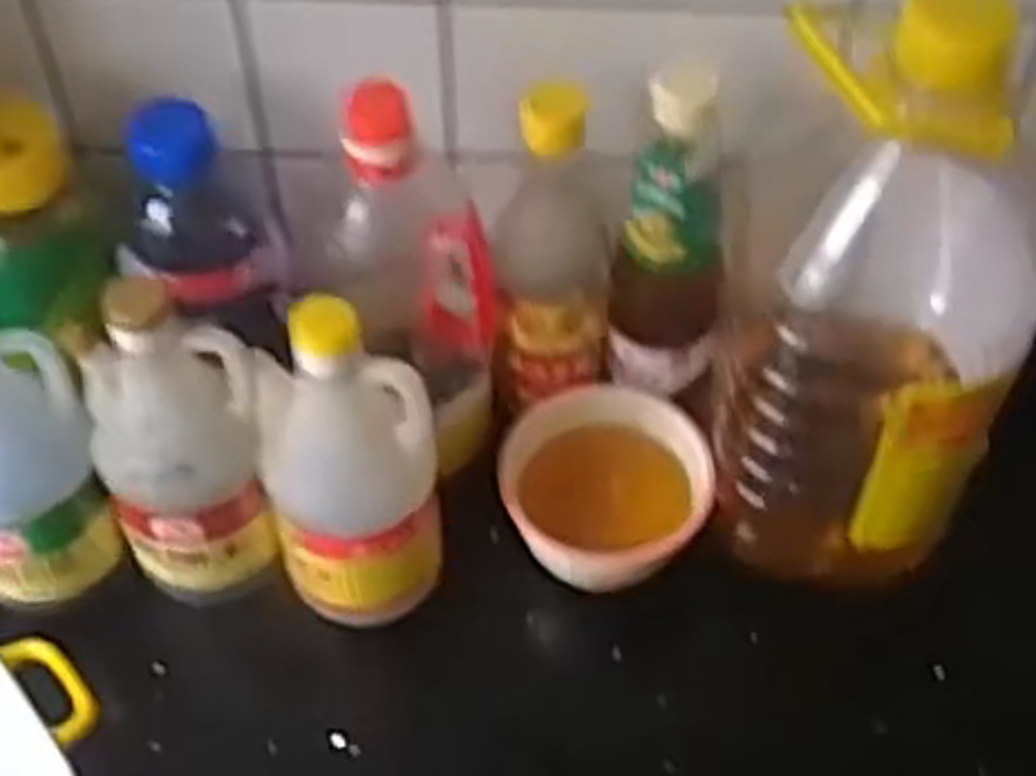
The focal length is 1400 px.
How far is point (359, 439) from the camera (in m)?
0.670
